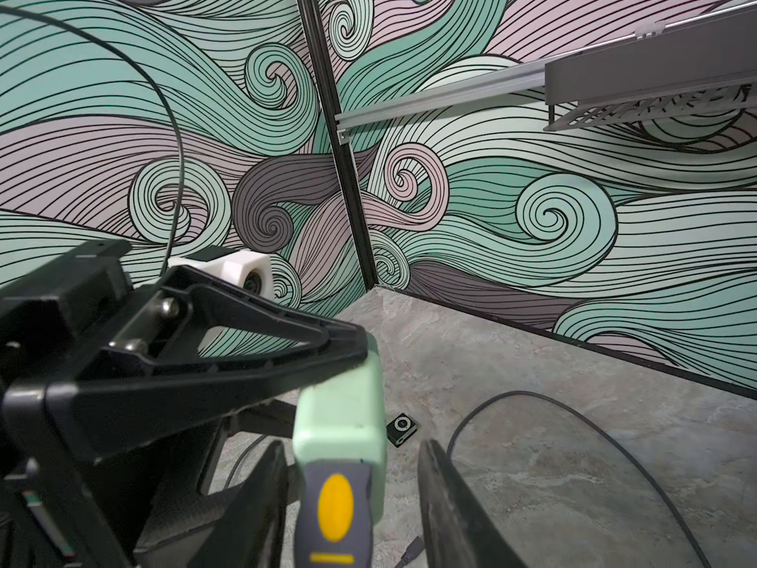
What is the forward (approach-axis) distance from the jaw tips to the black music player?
Close to 10.4in.
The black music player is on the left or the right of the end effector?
My answer: right.
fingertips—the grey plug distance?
The gap is 0.9in.
